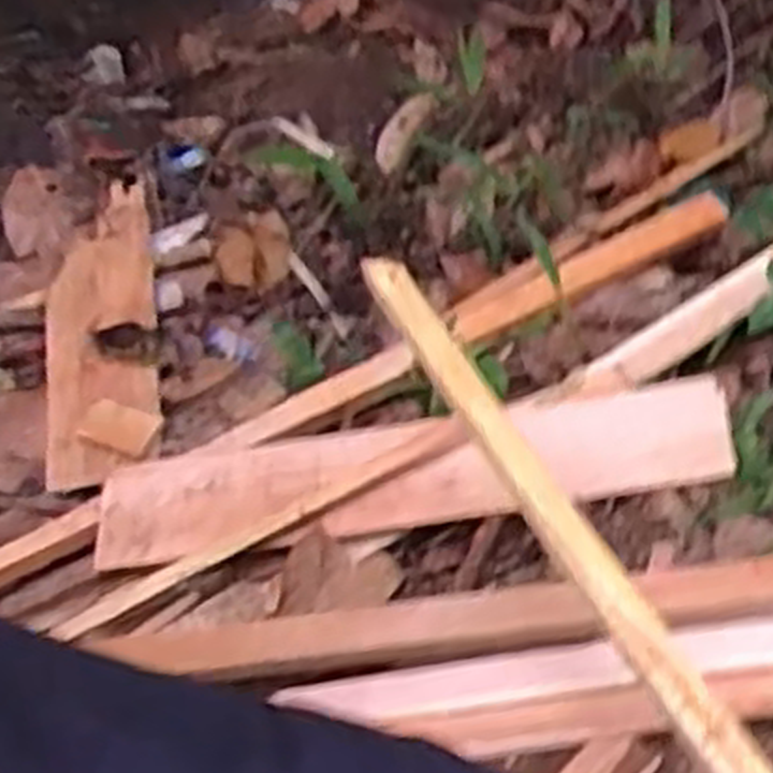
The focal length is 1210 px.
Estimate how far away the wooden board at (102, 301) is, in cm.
120.0
